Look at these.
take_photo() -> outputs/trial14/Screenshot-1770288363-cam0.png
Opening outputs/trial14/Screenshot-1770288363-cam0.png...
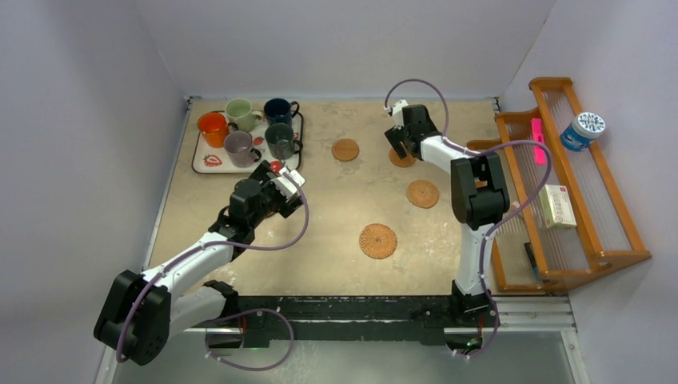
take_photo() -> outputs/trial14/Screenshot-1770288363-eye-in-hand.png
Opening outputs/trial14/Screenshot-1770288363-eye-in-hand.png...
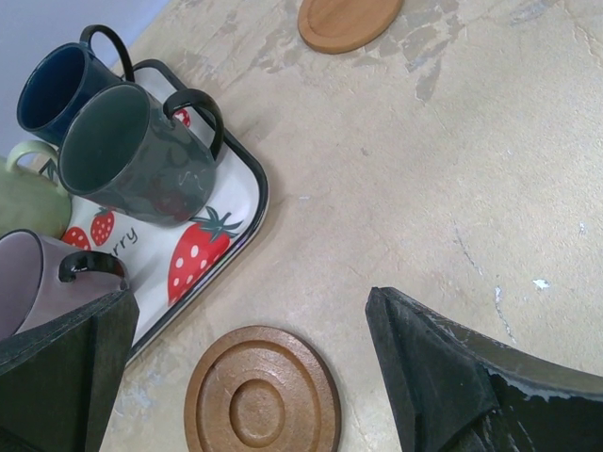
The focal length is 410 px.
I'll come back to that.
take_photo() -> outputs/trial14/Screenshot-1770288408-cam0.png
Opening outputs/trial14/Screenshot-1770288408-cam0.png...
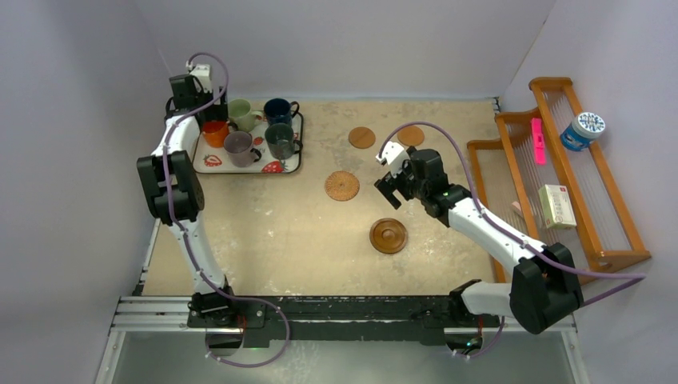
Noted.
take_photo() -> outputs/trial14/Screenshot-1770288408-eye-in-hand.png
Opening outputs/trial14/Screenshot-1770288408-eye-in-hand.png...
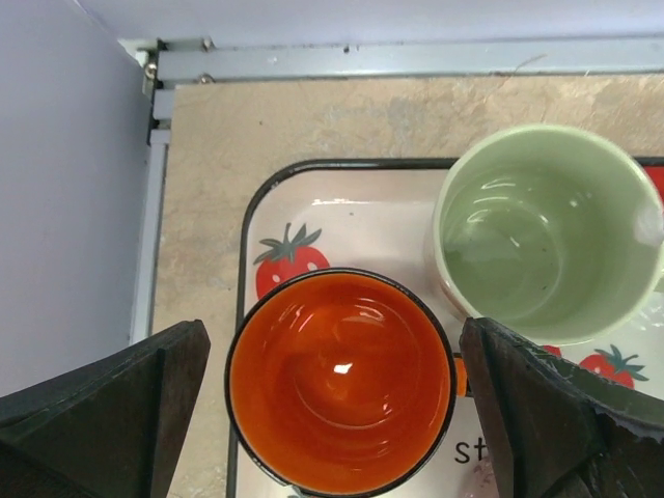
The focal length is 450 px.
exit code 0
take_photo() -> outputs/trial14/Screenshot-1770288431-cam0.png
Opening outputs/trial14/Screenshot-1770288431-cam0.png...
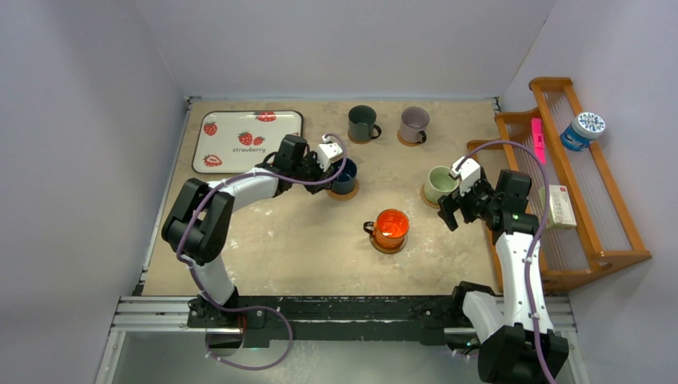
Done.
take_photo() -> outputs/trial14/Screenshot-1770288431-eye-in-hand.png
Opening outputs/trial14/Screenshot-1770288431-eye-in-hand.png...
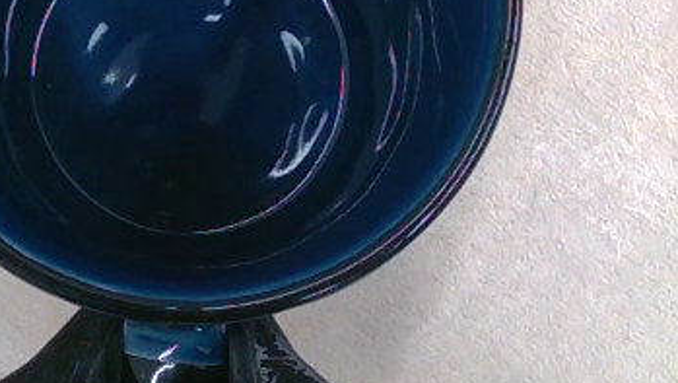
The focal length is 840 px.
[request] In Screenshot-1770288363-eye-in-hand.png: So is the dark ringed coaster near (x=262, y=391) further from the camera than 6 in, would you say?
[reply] yes
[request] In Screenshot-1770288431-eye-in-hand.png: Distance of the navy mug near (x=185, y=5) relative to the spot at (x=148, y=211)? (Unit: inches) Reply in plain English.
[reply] From the spot at (x=148, y=211) to the navy mug near (x=185, y=5) it is 1.6 in.
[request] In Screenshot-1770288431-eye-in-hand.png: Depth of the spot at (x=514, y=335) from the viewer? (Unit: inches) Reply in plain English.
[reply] The estimated depth of the spot at (x=514, y=335) from the camera is 8.3 in.
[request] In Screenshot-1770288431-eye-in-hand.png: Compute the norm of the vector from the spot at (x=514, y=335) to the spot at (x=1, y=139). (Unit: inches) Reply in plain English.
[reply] The straight-line distance between the spot at (x=514, y=335) and the spot at (x=1, y=139) is 5.2 in.
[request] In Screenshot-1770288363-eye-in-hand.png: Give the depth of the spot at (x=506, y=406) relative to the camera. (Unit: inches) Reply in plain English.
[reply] Relative to the camera, the spot at (x=506, y=406) sits at a depth of 2.7 in.
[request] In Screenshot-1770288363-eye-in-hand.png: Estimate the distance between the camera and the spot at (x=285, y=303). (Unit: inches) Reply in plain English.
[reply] The distance between the camera and the spot at (x=285, y=303) comes out to 11.0 in.
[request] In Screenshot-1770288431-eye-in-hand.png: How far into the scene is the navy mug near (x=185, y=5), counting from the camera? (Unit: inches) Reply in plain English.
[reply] From the lens, the navy mug near (x=185, y=5) is about 6.2 in away.
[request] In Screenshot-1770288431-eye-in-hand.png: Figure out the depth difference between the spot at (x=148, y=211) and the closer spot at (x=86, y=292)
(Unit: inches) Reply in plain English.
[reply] Along the optical axis, the spot at (x=148, y=211) is offset behind the spot at (x=86, y=292) by 2.4 in.
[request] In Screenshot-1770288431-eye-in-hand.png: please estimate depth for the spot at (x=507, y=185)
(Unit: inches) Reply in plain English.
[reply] The depth at the spot at (x=507, y=185) is 8.4 in.
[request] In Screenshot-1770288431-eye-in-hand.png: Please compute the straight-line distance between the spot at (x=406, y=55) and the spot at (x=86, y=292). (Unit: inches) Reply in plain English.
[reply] As the crow flies, the spot at (x=406, y=55) to the spot at (x=86, y=292) is 2.6 in.
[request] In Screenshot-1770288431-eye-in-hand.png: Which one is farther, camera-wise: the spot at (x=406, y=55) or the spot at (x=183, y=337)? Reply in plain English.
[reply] Between the spot at (x=406, y=55) and the spot at (x=183, y=337), the one lying at greater depth is the spot at (x=406, y=55).
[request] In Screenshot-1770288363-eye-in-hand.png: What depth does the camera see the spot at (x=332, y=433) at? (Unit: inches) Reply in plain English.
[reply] Looking through the camera, the spot at (x=332, y=433) is about 9.2 in away.
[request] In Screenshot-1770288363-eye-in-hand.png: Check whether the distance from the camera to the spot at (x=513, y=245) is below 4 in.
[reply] no
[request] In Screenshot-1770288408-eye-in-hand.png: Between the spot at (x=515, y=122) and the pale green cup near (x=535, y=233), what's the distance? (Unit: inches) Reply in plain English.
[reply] Taking depth into account, the spot at (x=515, y=122) and the pale green cup near (x=535, y=233) are 2.8 in apart.
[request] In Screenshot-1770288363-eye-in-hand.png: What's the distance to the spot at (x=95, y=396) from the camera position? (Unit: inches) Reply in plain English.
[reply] The distance between the camera and the spot at (x=95, y=396) comes out to 4.4 in.
